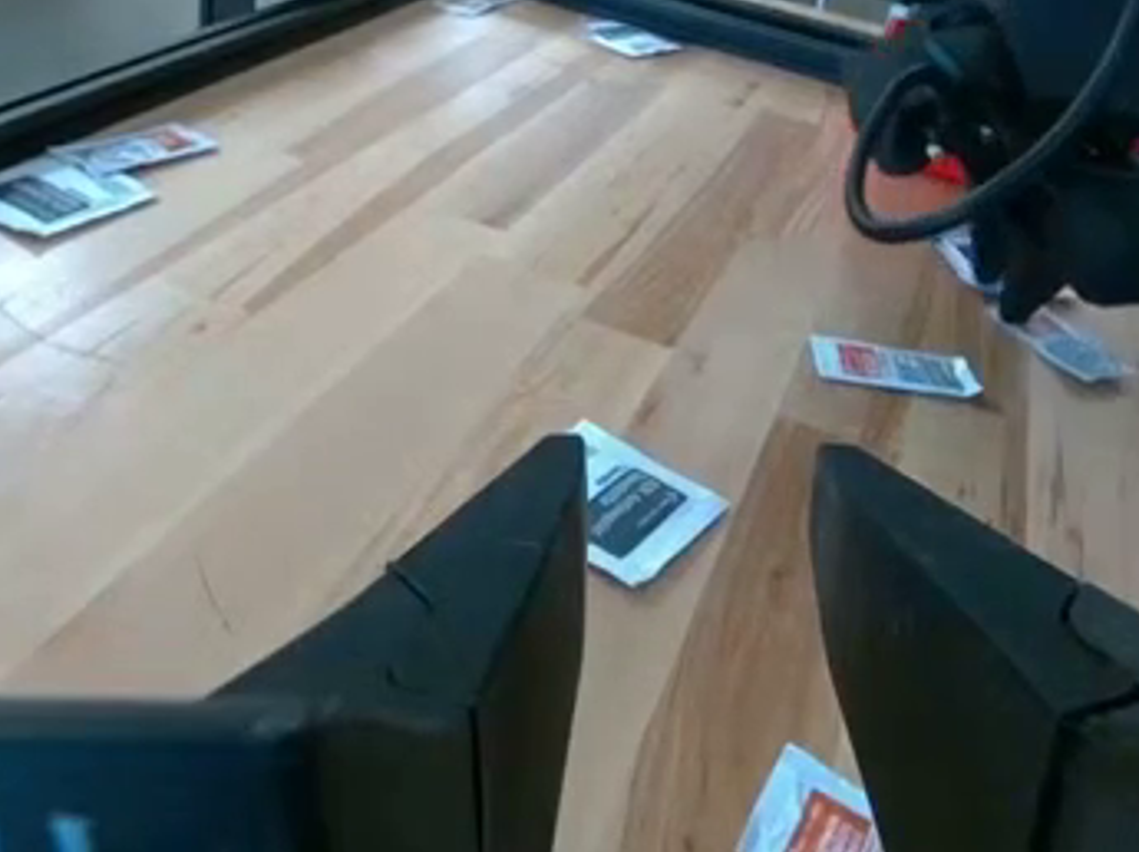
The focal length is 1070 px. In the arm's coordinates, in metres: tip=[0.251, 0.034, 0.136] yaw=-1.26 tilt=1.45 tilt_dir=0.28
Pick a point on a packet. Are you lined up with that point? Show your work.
Packet: pixel (642, 503)
Spot straight below the gripper: below the image
Error right in the image: about 0.021 m
Error up in the image: about 0.176 m
Image right, in the arm's axes = (cos(yaw), sin(yaw)) = (cos(-1.26), sin(-1.26)) = (0.306, -0.952)
Image up, in the arm's axes = (-sin(yaw), cos(yaw)) = (0.952, 0.306)
Move = error right * image right + error up * image up = 0.021 * (0.306, -0.952) + 0.176 * (0.952, 0.306) = (0.174, 0.034) m
Target = tip + move = (0.251, 0.034) + (0.174, 0.034) = (0.425, 0.068) m
Length of the move = sqrt(0.174^2 + 0.034^2) = 0.177 m
Lined up (within 0.02 m)? 0.177 >= 0.02, so no
